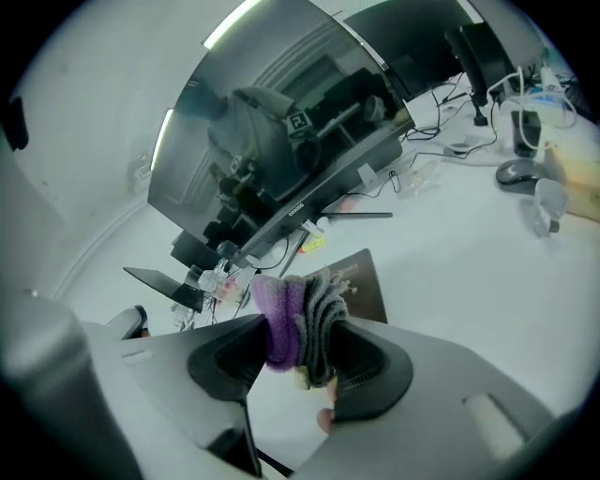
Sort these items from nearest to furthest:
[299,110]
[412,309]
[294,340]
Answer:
[294,340], [412,309], [299,110]

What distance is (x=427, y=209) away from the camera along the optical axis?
192 millimetres

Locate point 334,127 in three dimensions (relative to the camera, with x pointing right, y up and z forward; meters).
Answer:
(0.062, 0.207, 0.213)

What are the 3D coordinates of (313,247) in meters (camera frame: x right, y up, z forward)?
(0.036, -0.014, 0.374)

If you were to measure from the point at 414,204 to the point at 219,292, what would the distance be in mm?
572

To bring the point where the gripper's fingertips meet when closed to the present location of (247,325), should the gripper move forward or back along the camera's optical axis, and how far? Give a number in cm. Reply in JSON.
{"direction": "back", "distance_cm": 3.0}

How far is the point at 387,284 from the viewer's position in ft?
0.605

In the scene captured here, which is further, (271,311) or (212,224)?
(212,224)

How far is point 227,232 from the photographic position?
1.244ft

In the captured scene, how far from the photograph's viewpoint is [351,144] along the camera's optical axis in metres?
0.231

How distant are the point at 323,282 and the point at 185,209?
0.424m

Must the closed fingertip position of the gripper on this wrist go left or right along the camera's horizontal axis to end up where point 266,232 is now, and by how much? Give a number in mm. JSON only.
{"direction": "left", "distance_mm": 82}

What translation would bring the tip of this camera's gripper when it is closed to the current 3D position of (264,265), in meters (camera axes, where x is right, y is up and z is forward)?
(-0.134, -0.043, 0.448)

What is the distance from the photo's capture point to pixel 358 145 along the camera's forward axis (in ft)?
0.758

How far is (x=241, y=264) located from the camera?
666 mm

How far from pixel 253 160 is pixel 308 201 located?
14.5 centimetres

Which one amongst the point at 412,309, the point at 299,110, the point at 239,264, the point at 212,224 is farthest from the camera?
the point at 239,264

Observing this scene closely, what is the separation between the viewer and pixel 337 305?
0.095 m

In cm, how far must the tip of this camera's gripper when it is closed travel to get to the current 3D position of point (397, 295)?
15.3

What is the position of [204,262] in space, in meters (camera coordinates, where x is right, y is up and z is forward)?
(-0.755, -0.167, 0.996)

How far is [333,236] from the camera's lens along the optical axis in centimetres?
34.7

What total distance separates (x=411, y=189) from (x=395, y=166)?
0.401ft

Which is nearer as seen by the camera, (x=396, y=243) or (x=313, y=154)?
(x=396, y=243)

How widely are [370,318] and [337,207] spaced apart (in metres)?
0.293

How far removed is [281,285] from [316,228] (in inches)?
11.63

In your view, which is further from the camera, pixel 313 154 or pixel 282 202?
pixel 282 202

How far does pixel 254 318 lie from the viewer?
8.7 cm
